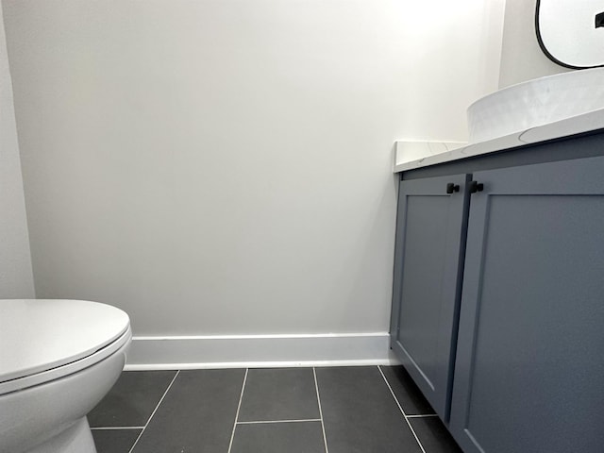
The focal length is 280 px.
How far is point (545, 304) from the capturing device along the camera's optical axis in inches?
19.7

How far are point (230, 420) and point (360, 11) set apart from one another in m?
1.60

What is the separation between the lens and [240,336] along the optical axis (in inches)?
48.3

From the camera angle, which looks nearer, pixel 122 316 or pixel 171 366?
pixel 122 316

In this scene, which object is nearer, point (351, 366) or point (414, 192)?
point (414, 192)

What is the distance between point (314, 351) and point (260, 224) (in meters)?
0.63

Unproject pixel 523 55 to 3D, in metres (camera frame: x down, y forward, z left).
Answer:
(-0.70, 1.13, -0.90)

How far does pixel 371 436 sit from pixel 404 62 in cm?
140

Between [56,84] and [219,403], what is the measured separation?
1368 mm

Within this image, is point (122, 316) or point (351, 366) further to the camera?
point (351, 366)

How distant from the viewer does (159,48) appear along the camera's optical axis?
1072mm

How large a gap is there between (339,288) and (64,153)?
49.8 inches

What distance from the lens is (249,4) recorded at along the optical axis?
1.07 meters

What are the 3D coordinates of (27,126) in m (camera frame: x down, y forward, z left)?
(-0.39, 1.09, 1.08)

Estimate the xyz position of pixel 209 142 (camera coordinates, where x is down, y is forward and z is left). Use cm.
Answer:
(-35, 113, 38)

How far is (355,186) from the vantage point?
1.20 m

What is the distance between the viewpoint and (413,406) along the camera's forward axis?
40.1 inches

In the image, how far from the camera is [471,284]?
2.30ft

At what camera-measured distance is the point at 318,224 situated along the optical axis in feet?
3.94

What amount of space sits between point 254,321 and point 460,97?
133cm

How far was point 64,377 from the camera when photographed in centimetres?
55
